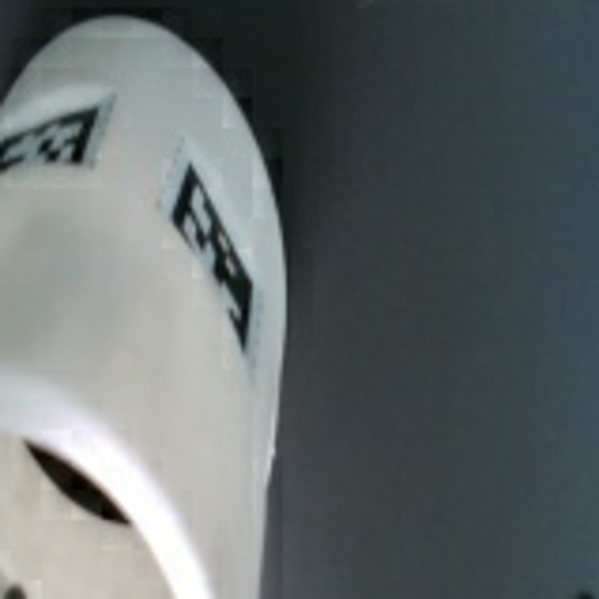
Distance of the surface at (284,318) from the lens (inches)? Return JSON.
Answer: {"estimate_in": 6.4}
Guess how far the surface at (450,329) is from the lens. Answer in inches. Return JSON.
Answer: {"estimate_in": 7.0}
What is the distance between the camera and the surface at (374,114) (inches)? Return JSON.
Answer: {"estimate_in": 6.5}
How far into the scene is the surface at (585,212), counting from the camera (inches)? Return JSON.
Answer: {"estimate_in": 6.9}
From the camera, how far is the surface at (499,28) (inches)? Return JSON.
Answer: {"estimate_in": 6.4}
Need depth of the surface at (307,250) from the camera. Answer in inches. Return JSON.
Answer: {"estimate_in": 6.7}
Estimate how far from the lens the surface at (318,487) is. Answer in inches. Return JSON.
Answer: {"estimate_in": 7.2}
